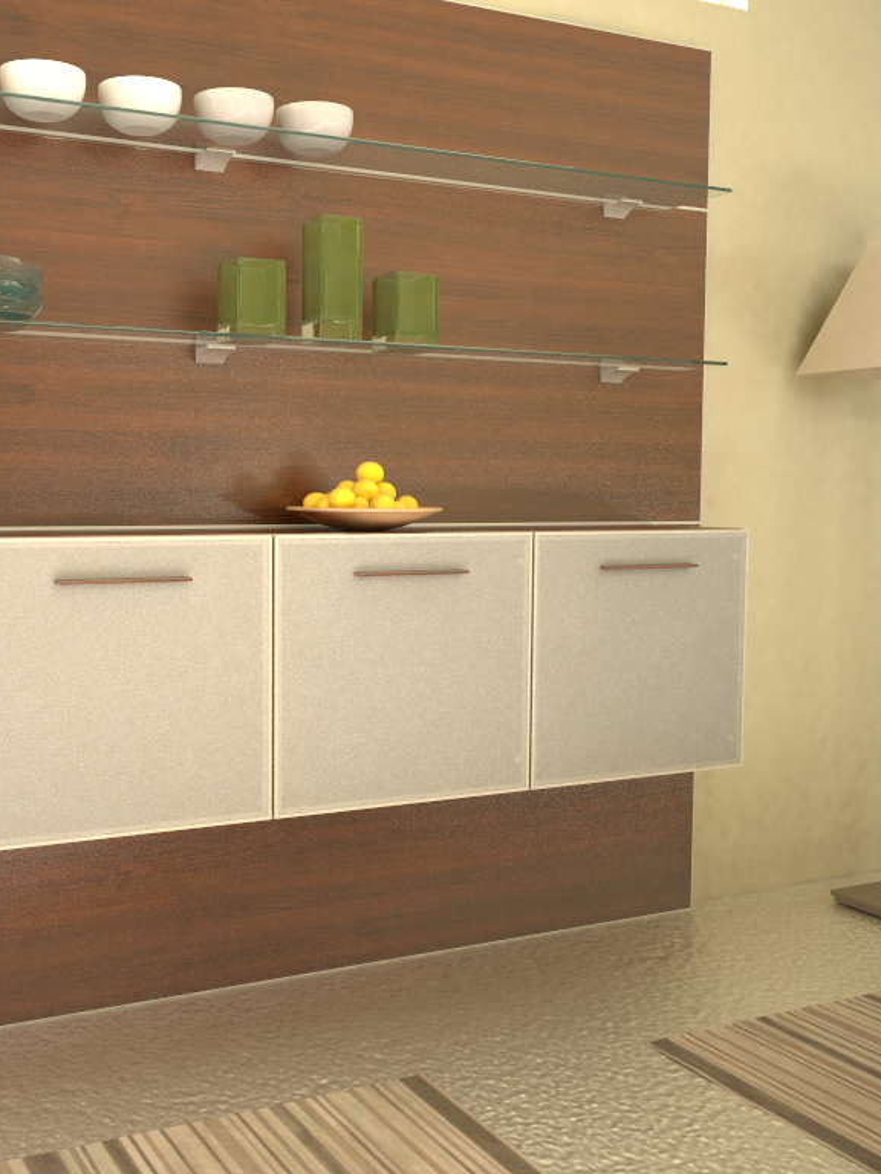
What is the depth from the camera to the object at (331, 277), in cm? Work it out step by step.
Opposite edges: (331, 214), (331, 338)
Actual size across the line of sight ≈ 26.3 cm
Size in pixels = 338 − 214 = 124 px
Focal length ≈ 1360 px
Depth = focal length × actual size / size in pixels = 1360 × 26.3 / 124 = 288.5 cm
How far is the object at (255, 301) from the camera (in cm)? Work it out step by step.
Opposite edges: (250, 257), (250, 333)
Actual size across the line of sight ≈ 15.8 cm
Size in pixels = 333 − 257 = 76 px
Depth = focal length × actual size / size in pixels = 1360 × 15.8 / 76 = 282.7 cm
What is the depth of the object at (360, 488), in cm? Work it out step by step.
Opposite edges: (302, 502), (418, 504)
Actual size across the line of sight ≈ 24.8 cm
Size in pixels = √((418 − 302)² + (504 − 502)²) = 116 px
Depth = focal length × actual size / size in pixels = 1360 × 24.8 / 116 = 290.8 cm
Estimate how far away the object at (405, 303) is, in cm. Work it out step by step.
Opposite edges: (405, 271), (405, 343)
Actual size across the line of sight ≈ 15.8 cm
Size in pixels = 343 − 271 = 72 px
Depth = focal length × actual size / size in pixels = 1360 × 15.8 / 72 = 298.4 cm
